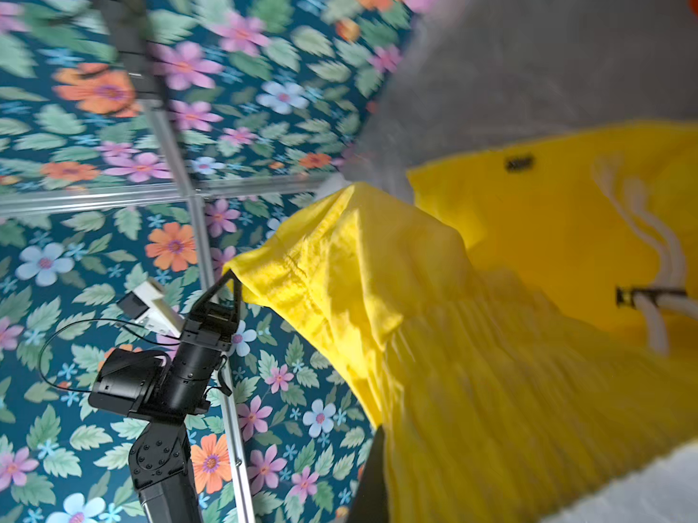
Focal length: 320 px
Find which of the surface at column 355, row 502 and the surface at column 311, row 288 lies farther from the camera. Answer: surface at column 311, row 288
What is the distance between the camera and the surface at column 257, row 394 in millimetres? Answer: 889
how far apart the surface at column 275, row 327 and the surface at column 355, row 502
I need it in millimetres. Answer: 896
